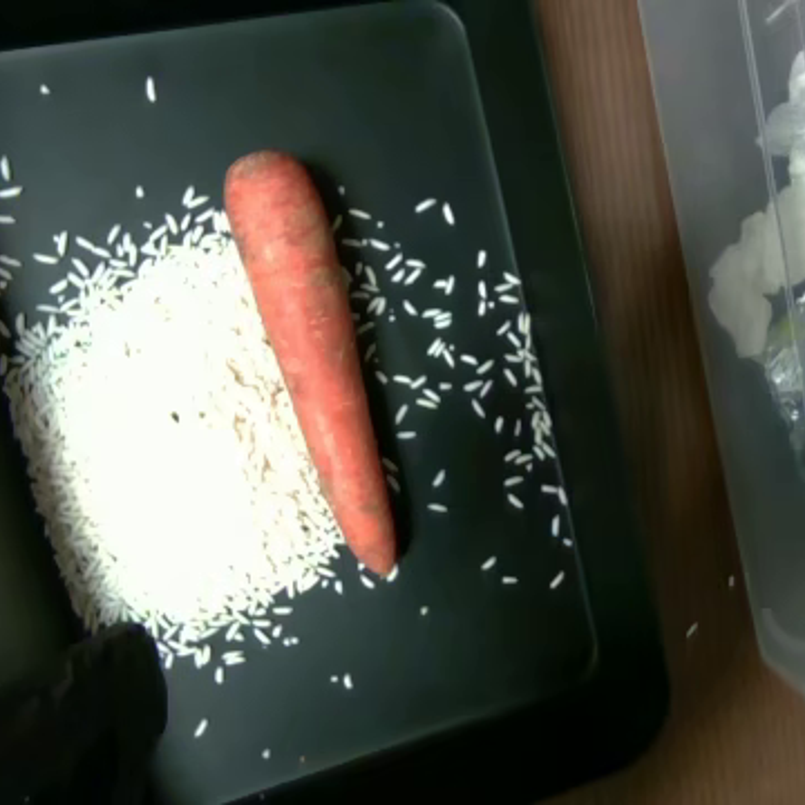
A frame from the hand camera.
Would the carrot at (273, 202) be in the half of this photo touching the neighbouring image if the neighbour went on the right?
No.

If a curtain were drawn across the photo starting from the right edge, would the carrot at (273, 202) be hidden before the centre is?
No.

